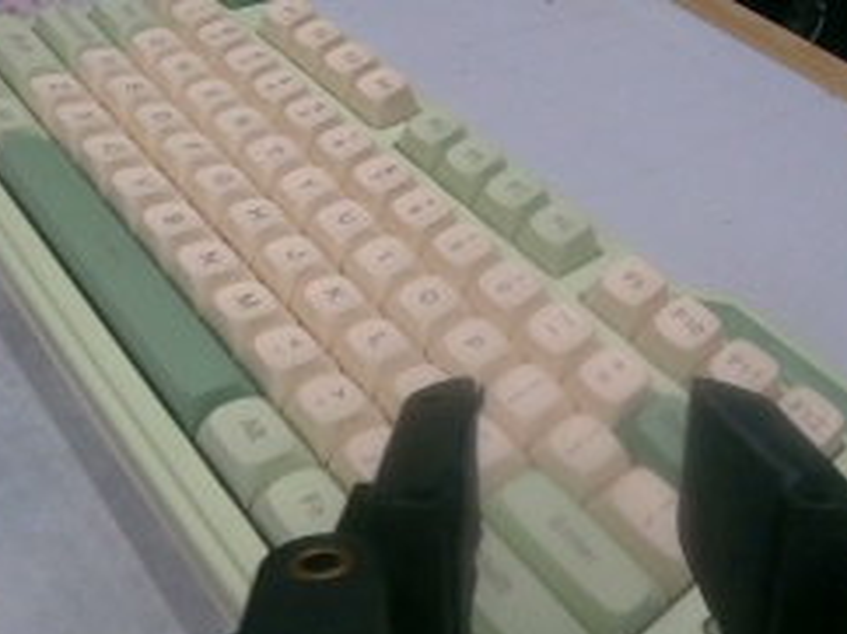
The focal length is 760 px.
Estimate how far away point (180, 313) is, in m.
0.181
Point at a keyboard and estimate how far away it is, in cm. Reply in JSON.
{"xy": [278, 250], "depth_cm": 19.8}
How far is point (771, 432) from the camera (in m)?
0.086
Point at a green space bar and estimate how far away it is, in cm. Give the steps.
Location: (190, 369)
Edges: (86, 297), (146, 254)
Apparent span = √((146 − 86)² + (297 − 254)²) = 74 px
Physical span ≈ 1.8 cm
Distance = focal length × physical span / apparent span = 760 × 1.8 / 74 = 18.5 cm
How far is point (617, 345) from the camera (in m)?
0.195
